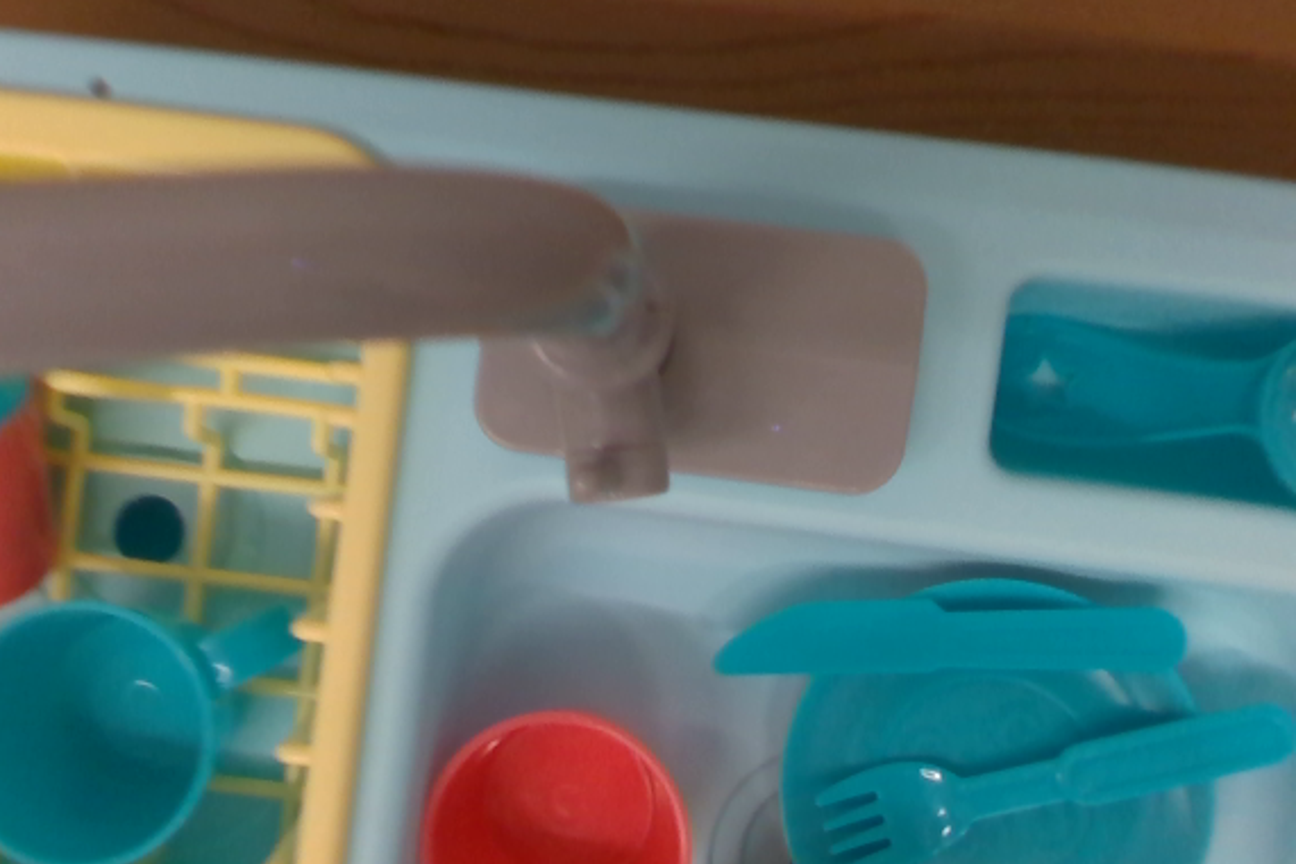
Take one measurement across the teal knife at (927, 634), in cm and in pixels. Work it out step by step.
True span ≈ 10.1 cm
Edge pixels: (736, 638), (1183, 631)
Span in pixels = √((1183 - 736)² + (638 - 631)²) = 447 px
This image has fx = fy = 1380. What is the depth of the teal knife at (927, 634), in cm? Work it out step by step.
Depth = focal length × true span / span in pixels = 1380 × 10.1 / 447 = 31.2 cm
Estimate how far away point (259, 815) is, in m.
0.34
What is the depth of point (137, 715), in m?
0.34
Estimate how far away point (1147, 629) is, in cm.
32.0
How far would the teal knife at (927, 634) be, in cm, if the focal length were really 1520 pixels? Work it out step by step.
Depth = focal length × true span / span in pixels = 1520 × 10.1 / 447 = 34.3 cm
